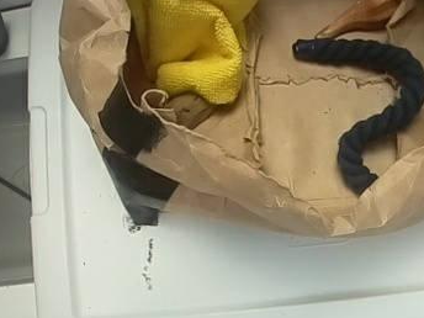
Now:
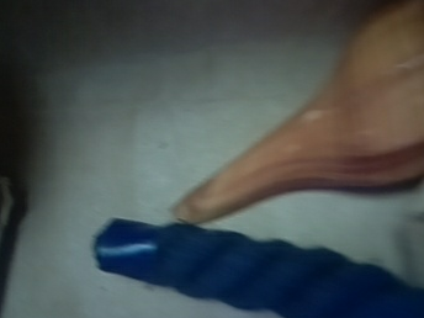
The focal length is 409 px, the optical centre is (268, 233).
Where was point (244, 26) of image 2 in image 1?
out of view
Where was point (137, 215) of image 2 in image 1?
[301, 37]
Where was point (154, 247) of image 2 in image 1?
[310, 43]
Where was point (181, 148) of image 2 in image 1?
[314, 17]
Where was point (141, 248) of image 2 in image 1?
[305, 44]
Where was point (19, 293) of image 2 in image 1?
[261, 64]
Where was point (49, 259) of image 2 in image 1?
[271, 53]
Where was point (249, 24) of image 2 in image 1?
out of view
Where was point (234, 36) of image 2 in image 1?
out of view
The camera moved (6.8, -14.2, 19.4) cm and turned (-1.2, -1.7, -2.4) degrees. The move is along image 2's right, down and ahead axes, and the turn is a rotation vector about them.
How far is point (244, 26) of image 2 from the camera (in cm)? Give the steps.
Match in image 1: out of view, so can't triangulate
Estimated depth ~ 8.9 cm
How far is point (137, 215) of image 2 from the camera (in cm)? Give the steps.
Match in image 1: (301, 37)
Lens distortion: small
Corrected for the turn = (301, 37) rotated by (1.2, 1.7, 2.4) degrees = (322, 28)
Shift in y = 28 - 215 = -187 px
Pixels from centre = 28 - 233 = -205 px
Depth = (focal length * move down - pixels from centre * move ahead) / shift = (409 * (-14.2) - (-205) * 19.4) / (-187) = (-5807.8 - (-3977)) / (-187) = -1830.8 / (-187) = 9.8 cm
